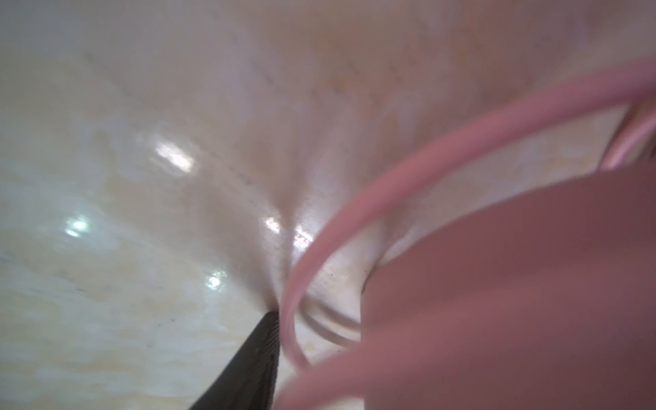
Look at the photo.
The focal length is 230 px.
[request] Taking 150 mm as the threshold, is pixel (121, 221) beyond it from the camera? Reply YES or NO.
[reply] NO
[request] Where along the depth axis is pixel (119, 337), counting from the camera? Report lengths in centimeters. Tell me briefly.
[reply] In camera coordinates, pixel (119, 337) has a depth of 9.2 cm.
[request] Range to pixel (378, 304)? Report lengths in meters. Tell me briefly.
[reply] Pixel (378, 304) is at a depth of 0.092 m.
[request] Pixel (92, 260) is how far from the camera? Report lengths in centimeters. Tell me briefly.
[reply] Measured from the camera, pixel (92, 260) is 6.8 cm away.
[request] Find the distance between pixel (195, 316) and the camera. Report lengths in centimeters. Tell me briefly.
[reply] Seen from the camera, pixel (195, 316) lies at a depth of 9.1 cm.
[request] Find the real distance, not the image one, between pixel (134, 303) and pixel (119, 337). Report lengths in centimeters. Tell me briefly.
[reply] The Euclidean distance from pixel (134, 303) to pixel (119, 337) measures 2.4 cm.
